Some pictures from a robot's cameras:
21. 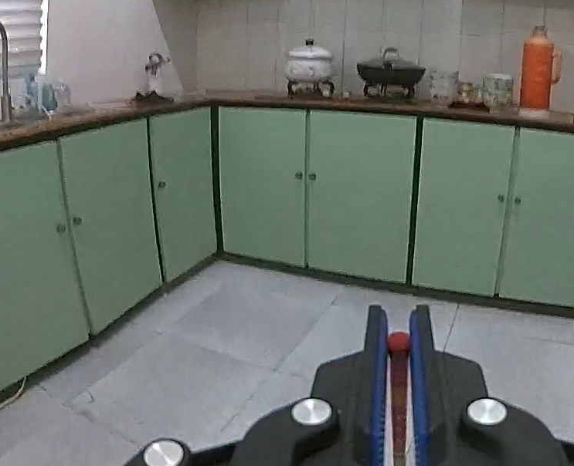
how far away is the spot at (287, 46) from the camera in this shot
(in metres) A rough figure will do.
2.4

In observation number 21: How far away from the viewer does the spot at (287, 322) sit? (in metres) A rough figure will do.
1.8

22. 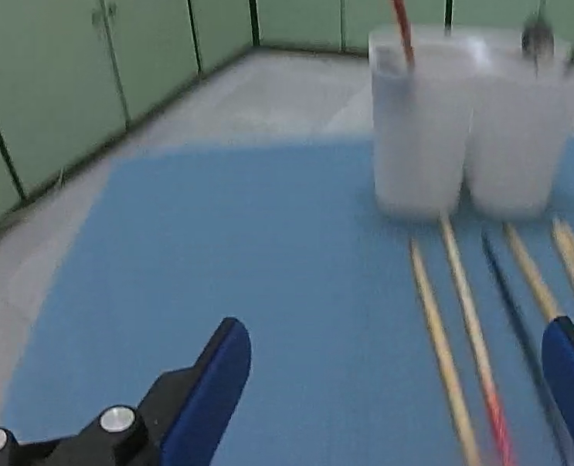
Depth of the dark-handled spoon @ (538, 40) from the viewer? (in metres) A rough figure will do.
0.3

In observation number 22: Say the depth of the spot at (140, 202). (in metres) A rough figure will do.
0.4

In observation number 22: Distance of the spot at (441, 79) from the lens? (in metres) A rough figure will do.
0.3

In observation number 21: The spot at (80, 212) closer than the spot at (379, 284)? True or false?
true

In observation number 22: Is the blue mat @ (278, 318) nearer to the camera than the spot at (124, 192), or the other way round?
blue mat @ (278, 318)

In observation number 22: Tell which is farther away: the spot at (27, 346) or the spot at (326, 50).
spot at (326, 50)

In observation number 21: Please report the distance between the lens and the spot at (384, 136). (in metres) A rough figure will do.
1.8

